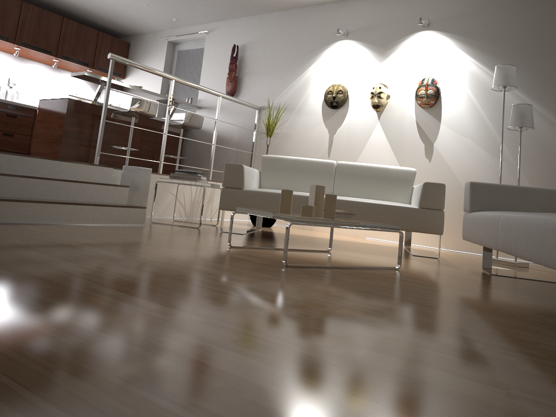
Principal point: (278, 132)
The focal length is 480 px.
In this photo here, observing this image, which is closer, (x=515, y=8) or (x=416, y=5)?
(x=515, y=8)

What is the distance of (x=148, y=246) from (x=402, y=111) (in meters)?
3.40

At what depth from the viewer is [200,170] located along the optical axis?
671cm

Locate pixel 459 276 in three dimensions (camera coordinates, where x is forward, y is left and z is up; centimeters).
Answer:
(275, -105, -83)

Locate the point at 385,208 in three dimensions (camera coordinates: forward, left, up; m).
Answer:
(3.68, -0.83, -0.59)

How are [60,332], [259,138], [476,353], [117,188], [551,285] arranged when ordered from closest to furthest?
[60,332] < [476,353] < [551,285] < [117,188] < [259,138]

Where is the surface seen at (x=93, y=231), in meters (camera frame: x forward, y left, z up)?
(3.02, 1.17, -0.63)

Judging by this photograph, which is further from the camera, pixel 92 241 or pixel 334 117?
pixel 334 117

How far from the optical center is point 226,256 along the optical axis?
100 inches

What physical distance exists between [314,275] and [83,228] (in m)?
1.74

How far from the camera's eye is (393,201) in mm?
4258

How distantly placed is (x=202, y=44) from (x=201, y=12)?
69cm

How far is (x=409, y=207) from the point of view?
3656mm

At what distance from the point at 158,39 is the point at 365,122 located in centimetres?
403

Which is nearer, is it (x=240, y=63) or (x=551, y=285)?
(x=551, y=285)

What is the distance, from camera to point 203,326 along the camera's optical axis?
119 cm

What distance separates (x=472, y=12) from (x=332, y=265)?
11.6ft

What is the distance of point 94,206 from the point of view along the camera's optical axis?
11.3ft

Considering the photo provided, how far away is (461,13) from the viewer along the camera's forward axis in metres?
4.96

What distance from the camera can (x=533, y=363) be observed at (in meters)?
1.18

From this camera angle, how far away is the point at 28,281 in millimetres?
1471

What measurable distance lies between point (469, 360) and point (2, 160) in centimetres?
333

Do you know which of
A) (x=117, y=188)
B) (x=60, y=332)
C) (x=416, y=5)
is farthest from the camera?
(x=416, y=5)
